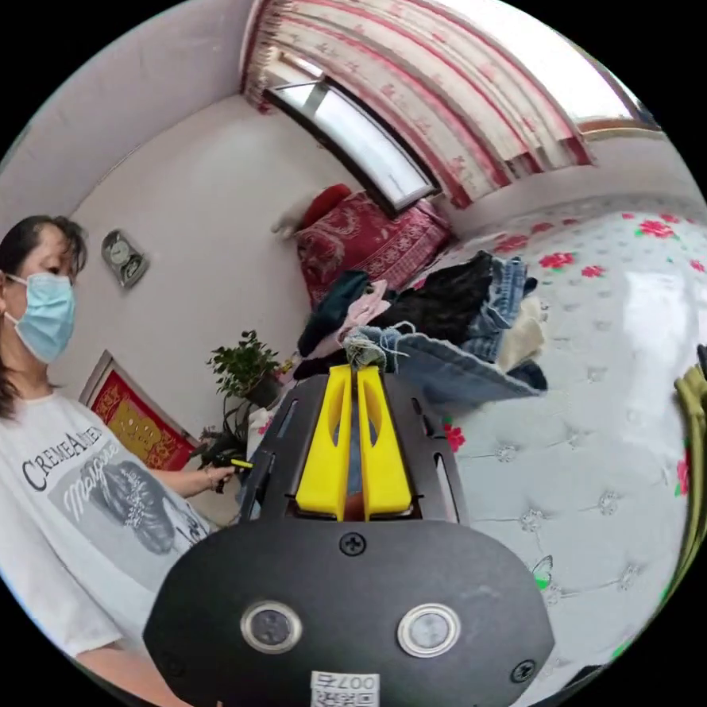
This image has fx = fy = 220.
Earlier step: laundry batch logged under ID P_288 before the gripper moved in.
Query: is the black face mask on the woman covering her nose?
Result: The mask is light blue, not black, and it does cover her nose.
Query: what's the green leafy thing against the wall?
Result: a potted plant
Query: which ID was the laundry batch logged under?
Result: P_288
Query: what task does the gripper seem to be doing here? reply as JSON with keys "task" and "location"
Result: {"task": "handling a pile of clothes", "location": "on a bed"}
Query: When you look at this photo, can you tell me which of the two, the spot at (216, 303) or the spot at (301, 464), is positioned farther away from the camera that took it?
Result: the spot at (216, 303)
